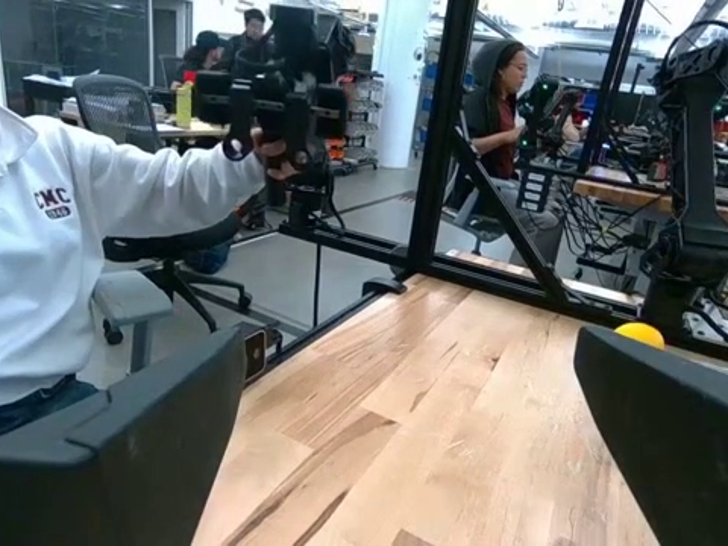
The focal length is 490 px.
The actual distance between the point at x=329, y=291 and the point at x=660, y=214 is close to 159.3 centimetres.
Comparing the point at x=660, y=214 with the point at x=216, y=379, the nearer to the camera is the point at x=216, y=379.
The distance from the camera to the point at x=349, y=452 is 38.8 centimetres.
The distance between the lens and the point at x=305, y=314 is 239.9 centimetres.
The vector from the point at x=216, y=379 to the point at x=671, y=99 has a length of 81.7 centimetres.
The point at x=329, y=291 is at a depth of 266.8 centimetres.
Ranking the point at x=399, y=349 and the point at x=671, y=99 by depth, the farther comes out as the point at x=671, y=99.
